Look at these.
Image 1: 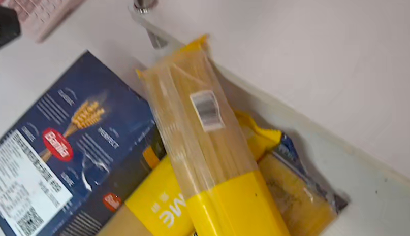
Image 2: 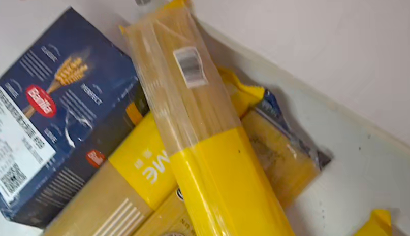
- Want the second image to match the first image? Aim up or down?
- Up
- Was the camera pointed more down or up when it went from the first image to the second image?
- Down
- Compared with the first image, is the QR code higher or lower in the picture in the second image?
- Higher
